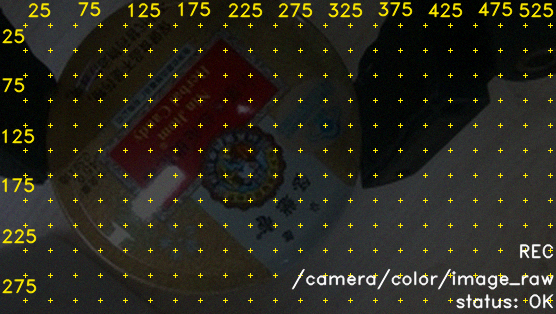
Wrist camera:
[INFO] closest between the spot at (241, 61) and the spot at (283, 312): spot at (241, 61)
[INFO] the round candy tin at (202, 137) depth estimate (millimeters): 86
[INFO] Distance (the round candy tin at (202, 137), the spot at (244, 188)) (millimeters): 13
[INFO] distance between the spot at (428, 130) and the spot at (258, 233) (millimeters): 37
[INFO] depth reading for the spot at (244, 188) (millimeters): 86
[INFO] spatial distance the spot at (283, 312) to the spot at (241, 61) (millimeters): 163
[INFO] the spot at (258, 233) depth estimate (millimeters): 86
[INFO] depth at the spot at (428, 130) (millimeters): 76
